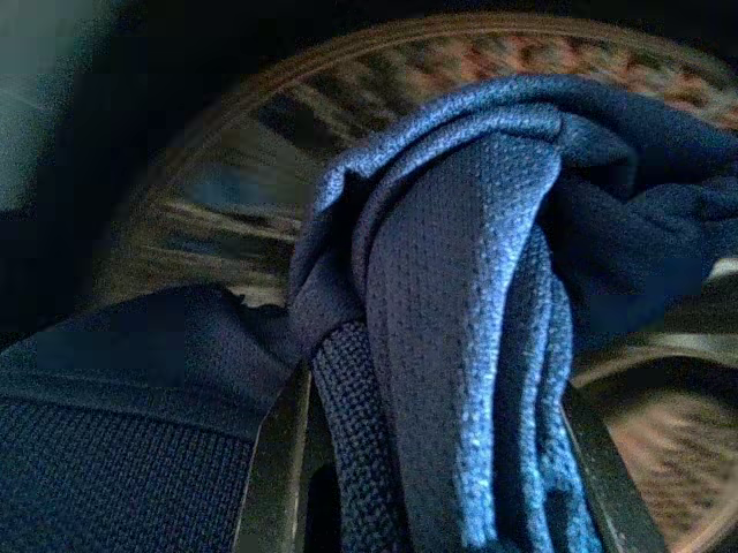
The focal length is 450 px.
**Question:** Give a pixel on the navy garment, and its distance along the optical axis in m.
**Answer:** (460, 300), 0.066 meters

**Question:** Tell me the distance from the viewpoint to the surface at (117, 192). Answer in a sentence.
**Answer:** The surface at (117, 192) sits about 0.171 meters away.

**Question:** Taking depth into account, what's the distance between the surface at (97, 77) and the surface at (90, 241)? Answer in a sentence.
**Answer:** They're about 0.079 meters apart.

